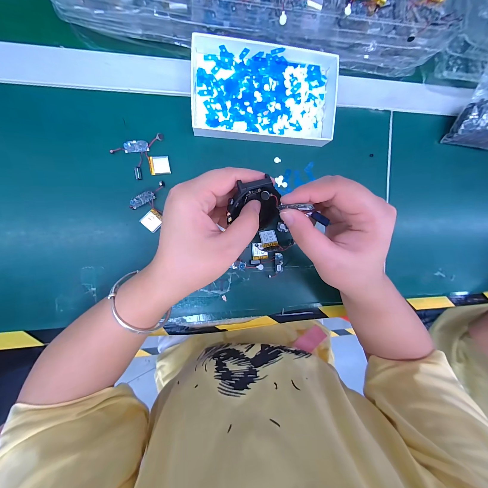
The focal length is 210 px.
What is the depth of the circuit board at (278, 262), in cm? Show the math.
Edge pixels: (278, 252), (279, 272)
True span ≈ 2.8 cm
Span in the image = √((279 − 278)² + (272 − 252)²) = 20 px
Distance = focal length × true span ÷ span in the image = 210 × 2.8 ÷ 20 = 29.4 cm
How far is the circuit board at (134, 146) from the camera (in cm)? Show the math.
Edge pixels: (123, 146), (149, 146)
True span ≈ 3.1 cm
Span in the image = 149 − 123 = 26 px
Distance = focal length × true span ÷ span in the image = 210 × 3.1 ÷ 26 = 25.0 cm
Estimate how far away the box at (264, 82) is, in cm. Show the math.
Edge pixels: (190, 88), (337, 88)
True span ≈ 18.3 cm
Span in the image = 337 − 190 = 147 px
Distance = focal length × true span ÷ span in the image = 210 × 18.3 ÷ 147 = 26.1 cm
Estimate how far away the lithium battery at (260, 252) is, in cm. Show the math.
Edge pixels: (259, 242), (259, 259)
True span ≈ 2.3 cm
Span in the image = 259 − 242 = 17 px
Distance = focal length × true span ÷ span in the image = 210 × 2.3 ÷ 17 = 28.4 cm
